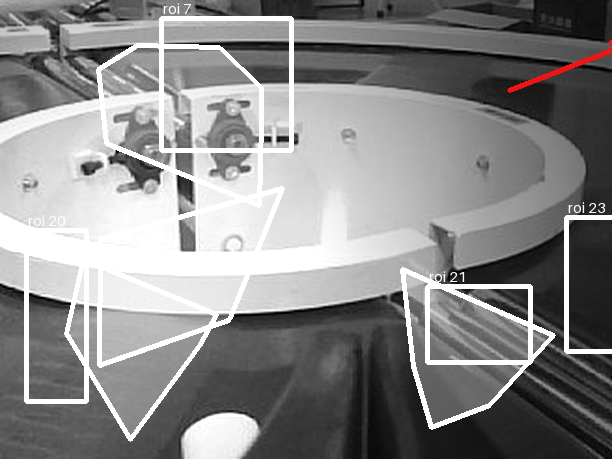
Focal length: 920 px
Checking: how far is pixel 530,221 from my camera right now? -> Approx. 30.5 in
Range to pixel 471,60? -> Approx. 62.8 in
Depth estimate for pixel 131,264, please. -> Approx. 26.8 in
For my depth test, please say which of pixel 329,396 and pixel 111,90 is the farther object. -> Pixel 111,90
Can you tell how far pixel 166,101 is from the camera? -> Approx. 44.3 in
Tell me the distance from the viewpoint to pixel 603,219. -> Approx. 35.0 in
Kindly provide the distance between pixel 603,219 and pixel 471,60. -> Approx. 30.1 in
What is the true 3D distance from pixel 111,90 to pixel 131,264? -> Approx. 28.0 in
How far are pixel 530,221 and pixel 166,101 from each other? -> Approx. 20.6 in
